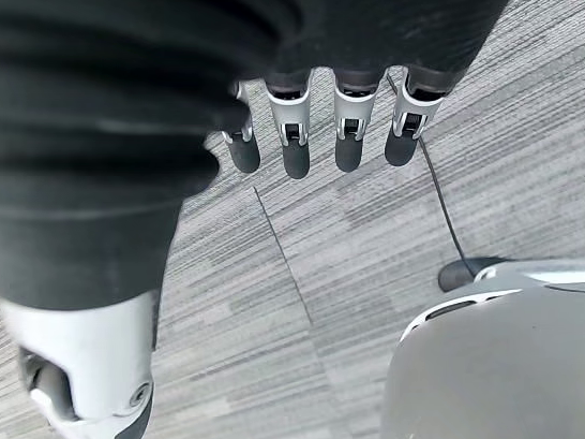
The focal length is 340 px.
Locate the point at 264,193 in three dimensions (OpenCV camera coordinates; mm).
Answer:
(-57, -50, 683)

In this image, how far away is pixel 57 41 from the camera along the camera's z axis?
44mm

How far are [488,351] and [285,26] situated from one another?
0.188m

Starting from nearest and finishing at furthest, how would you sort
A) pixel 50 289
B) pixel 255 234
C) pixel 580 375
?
pixel 50 289
pixel 580 375
pixel 255 234

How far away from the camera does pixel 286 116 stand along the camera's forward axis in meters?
0.153

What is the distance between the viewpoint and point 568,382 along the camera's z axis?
0.135 m

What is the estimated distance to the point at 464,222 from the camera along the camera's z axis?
1.856 feet

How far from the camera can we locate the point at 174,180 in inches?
2.50

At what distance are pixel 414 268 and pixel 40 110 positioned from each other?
603 mm

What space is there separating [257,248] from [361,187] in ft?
0.786

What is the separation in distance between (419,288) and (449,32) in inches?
22.55

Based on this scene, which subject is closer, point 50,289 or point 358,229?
point 50,289

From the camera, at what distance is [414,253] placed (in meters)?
0.589

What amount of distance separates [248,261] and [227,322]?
147mm

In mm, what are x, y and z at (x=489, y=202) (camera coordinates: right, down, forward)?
(312, -26, 553)

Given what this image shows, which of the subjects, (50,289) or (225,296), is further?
(225,296)

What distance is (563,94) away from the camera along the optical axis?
1.701ft

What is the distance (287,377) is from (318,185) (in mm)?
394

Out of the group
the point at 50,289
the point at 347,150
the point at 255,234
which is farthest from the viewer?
the point at 255,234

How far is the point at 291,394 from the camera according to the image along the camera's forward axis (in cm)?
67.8

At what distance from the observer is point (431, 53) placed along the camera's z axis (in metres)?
0.078

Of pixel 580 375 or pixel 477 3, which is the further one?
pixel 580 375

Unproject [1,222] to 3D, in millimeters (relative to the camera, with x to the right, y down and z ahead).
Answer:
(-47, 1, 54)
